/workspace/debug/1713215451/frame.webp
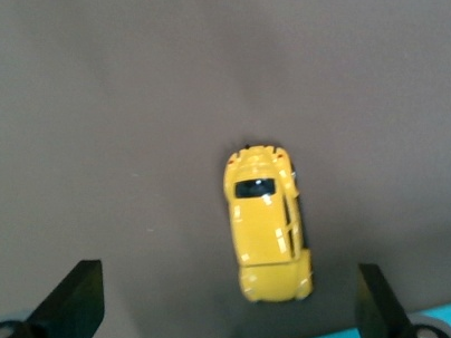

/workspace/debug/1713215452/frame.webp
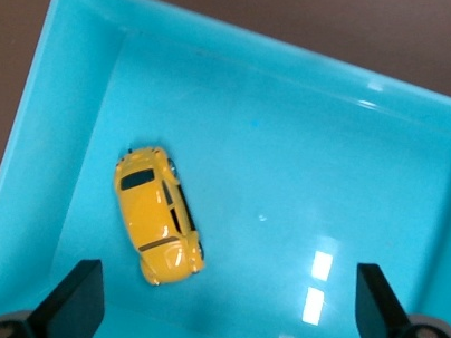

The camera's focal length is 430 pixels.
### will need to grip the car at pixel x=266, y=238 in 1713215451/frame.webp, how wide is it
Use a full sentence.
The car at pixel x=266, y=238 in 1713215451/frame.webp is roughly 4.4 cm across.

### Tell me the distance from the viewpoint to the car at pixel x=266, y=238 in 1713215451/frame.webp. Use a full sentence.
The car at pixel x=266, y=238 in 1713215451/frame.webp appears at a camera distance of 26.3 cm.

